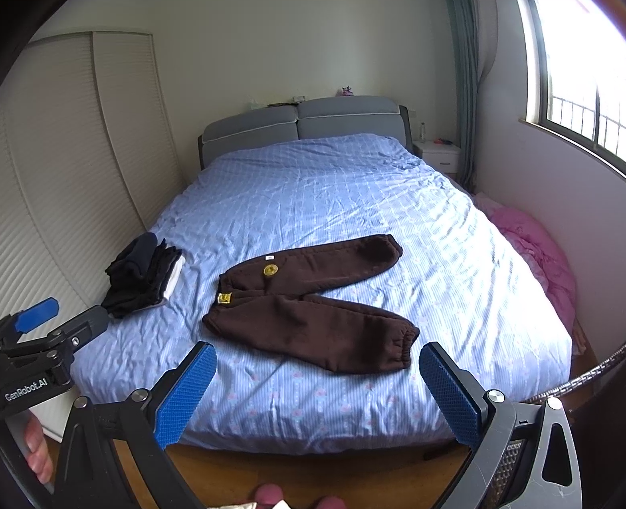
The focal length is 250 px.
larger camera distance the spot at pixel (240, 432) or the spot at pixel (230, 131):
The spot at pixel (230, 131).
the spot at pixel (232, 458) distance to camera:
0.744 m.
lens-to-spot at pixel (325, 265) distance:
0.703 m.
